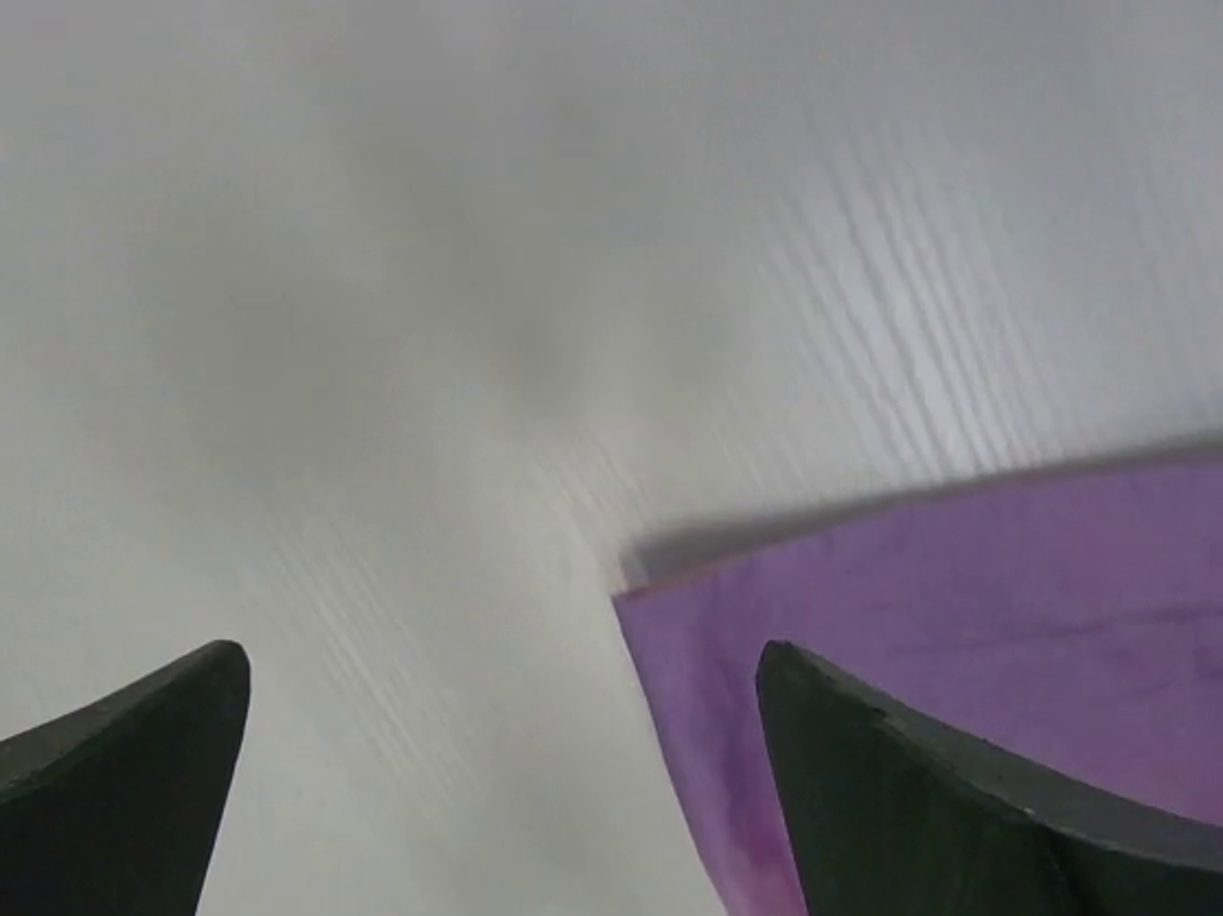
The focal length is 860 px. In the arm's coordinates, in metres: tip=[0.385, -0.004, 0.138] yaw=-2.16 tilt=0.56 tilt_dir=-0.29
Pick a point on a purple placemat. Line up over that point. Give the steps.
Purple placemat: pixel (1044, 614)
Spot straight below the gripper: (578, 469)
Offset right in the image ≈ 0.134 m
Offset up in the image ≈ -0.031 m
Image right, in the arm's axes = (cos(yaw), sin(yaw)) = (cos(-2.16), sin(-2.16)) = (-0.556, -0.831)
Image up, in the arm's axes = (-sin(yaw), cos(yaw)) = (0.831, -0.556)
Move = offset right × image right + offset up × image up = 0.134 × (-0.556, -0.831) + (-0.031) × (0.831, -0.556) = (-0.100, -0.094) m
New position = tip + move = (0.385, -0.004) + (-0.100, -0.094) = (0.285, -0.098) m
Length of the move = √((-0.100)² + (-0.094)²) = 0.137 m
Lined up before the move (within 0.02 m)? 0.137 ≥ 0.02, so no
